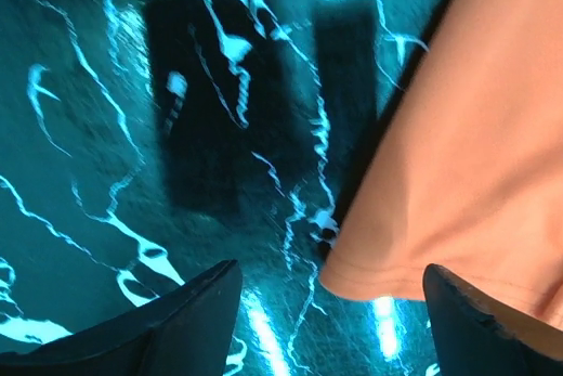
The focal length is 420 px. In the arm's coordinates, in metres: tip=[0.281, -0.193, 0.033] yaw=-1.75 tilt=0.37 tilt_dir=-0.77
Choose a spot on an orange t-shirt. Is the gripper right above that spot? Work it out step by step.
Orange t-shirt: at (509, 148)
Spot straight below the gripper: (320, 234)
Error right in the picture ≈ 0.072 m
Error up in the picture ≈ 0.032 m
Picture right, in the arm's axes = (cos(yaw), sin(yaw)) = (cos(-1.75), sin(-1.75)) = (-0.178, -0.984)
Picture up, in the arm's axes = (-sin(yaw), cos(yaw)) = (0.984, -0.178)
Move = error right · picture right + error up · picture up = 0.072 · (-0.178, -0.984) + 0.032 · (0.984, -0.178) = (0.019, -0.077) m
Target = tip + move = (0.281, -0.193) + (0.019, -0.077) = (0.300, -0.270) m
Distance to move = √(0.019² + (-0.077)²) = 0.079 m
Lined up (within 0.02 m)? 0.079 ≥ 0.02, so no
